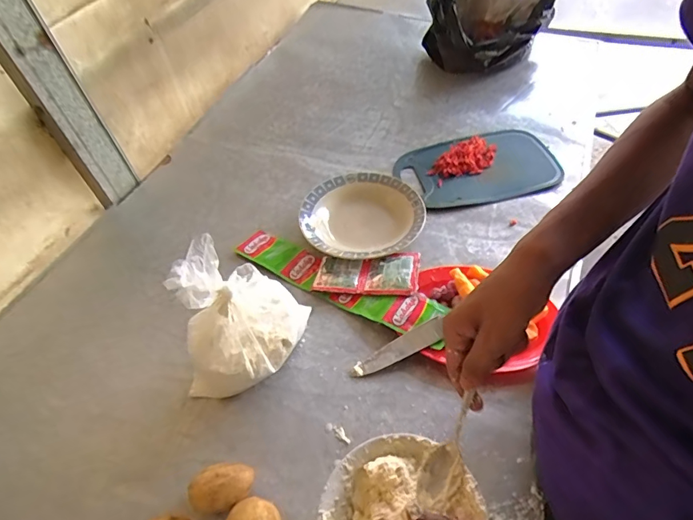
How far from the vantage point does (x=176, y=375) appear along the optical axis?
1.967 feet

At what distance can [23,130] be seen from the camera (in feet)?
2.302

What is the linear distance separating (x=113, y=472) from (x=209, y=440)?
4.16 inches

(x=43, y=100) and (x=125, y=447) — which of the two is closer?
(x=125, y=447)

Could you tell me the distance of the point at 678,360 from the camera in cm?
26.1

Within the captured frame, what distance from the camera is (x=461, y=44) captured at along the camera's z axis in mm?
1004

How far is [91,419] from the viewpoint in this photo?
0.574 meters

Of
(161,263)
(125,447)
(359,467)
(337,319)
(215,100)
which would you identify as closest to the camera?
(359,467)

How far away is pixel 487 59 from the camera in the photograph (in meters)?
1.009

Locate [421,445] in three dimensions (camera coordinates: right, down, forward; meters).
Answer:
(0.080, 0.194, 0.470)

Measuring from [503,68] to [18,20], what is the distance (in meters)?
0.937

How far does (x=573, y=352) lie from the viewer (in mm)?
372

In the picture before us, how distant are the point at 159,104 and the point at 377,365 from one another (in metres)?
0.703

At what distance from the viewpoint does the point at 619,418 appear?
0.298 m

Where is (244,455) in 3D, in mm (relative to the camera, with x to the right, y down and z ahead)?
(-115, 224, 528)

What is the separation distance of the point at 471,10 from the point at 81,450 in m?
1.229

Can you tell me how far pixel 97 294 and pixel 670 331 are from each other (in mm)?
714

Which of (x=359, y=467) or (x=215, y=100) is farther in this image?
(x=215, y=100)

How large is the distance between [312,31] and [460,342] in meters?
1.071

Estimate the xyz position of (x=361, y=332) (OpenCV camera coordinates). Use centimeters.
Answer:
(2.2, 10.0, 62.6)

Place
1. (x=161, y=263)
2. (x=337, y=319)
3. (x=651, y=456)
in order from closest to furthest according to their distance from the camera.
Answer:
(x=651, y=456), (x=337, y=319), (x=161, y=263)

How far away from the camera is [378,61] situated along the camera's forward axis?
1134mm

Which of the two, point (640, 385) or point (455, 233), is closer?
point (640, 385)
